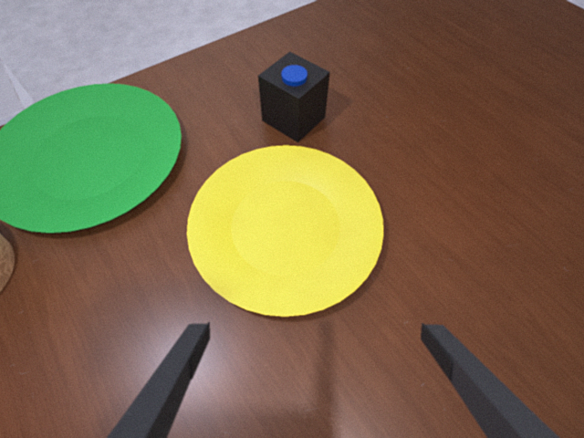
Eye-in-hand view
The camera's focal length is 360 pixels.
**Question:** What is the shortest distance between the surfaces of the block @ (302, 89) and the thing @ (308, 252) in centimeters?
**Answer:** Around 2 cm

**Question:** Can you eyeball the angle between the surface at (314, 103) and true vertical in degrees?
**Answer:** Around 0 degrees

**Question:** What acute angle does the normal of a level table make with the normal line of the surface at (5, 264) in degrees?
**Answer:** Around 83 degrees

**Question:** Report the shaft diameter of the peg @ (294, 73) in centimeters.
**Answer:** Around 3 cm

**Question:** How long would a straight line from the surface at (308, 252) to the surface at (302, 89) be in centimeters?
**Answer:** Around 19 cm

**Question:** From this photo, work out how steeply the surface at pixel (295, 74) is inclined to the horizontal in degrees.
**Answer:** Around 0 degrees

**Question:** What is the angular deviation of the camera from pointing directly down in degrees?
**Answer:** Around 31 degrees

